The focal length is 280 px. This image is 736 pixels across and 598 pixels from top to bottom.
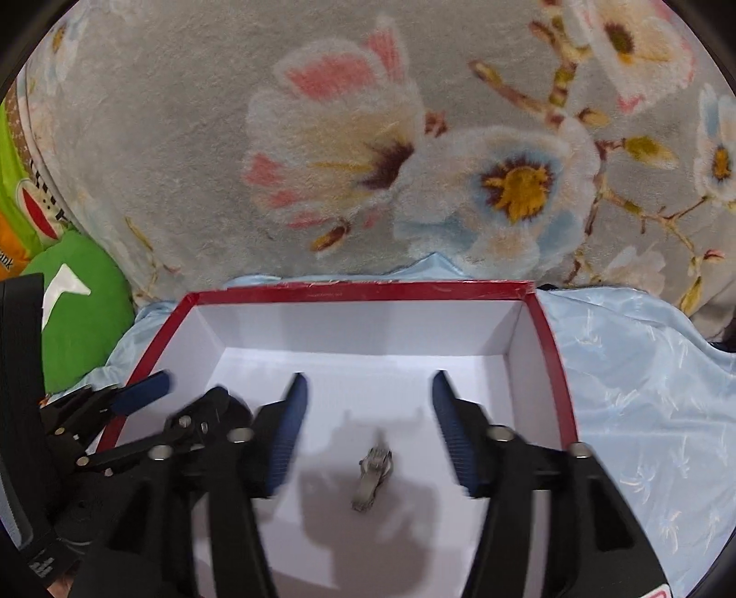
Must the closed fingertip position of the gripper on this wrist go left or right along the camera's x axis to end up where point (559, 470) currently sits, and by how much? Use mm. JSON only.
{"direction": "right", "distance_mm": 54}

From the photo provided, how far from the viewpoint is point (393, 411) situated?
230 millimetres

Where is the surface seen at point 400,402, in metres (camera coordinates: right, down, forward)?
(0.027, 0.080, 0.235)

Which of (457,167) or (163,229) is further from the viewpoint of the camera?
(163,229)

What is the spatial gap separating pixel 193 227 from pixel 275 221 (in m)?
0.117

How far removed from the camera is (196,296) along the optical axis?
0.260 meters

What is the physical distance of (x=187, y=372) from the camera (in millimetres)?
254

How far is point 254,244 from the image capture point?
1.028ft

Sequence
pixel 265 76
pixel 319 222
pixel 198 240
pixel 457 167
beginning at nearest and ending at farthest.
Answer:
pixel 265 76 < pixel 457 167 < pixel 319 222 < pixel 198 240

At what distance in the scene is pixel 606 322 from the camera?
0.758 feet

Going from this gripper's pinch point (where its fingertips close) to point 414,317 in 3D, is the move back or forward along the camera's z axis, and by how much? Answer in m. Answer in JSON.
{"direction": "forward", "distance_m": 0.099}

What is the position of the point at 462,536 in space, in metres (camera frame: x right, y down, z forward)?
(0.065, 0.159, 0.146)

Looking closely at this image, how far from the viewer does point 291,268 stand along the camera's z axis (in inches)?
13.30

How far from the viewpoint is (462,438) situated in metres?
0.077

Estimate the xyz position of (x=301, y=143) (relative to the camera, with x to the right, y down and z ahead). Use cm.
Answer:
(-5.9, -14.3, 21.2)

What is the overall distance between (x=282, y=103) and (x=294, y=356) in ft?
0.800

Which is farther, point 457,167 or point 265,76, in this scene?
point 457,167

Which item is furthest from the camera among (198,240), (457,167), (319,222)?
(198,240)

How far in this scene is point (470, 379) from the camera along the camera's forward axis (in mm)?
237

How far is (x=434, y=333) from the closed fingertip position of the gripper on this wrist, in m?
0.122

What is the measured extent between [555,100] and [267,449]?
0.281 metres

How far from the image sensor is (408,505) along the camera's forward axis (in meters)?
0.171

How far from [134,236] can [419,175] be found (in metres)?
0.400

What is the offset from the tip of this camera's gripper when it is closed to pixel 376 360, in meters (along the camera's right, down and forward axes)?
(0.005, 0.013, 0.140)

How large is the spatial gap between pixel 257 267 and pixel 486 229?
0.903 ft

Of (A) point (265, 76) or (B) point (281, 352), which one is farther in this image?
(B) point (281, 352)

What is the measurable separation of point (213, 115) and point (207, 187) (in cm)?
8.6
